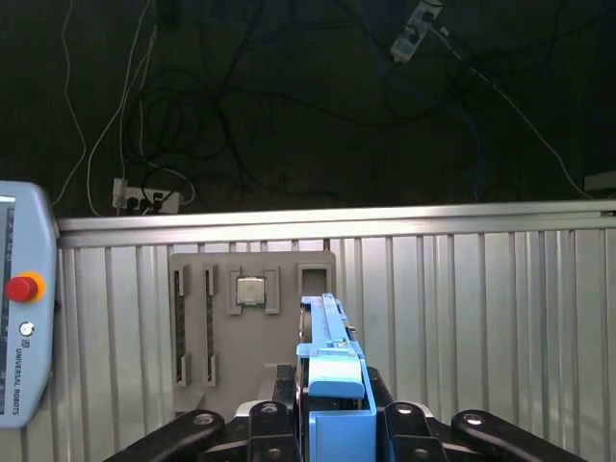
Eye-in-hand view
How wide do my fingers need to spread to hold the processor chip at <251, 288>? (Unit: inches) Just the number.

1.3

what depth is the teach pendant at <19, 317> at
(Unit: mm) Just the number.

447

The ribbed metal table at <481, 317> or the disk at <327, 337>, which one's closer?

disk

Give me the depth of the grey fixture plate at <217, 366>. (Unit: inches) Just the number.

18.5

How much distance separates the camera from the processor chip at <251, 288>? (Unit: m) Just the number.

0.466

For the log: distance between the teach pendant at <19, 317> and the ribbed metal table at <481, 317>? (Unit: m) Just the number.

0.571

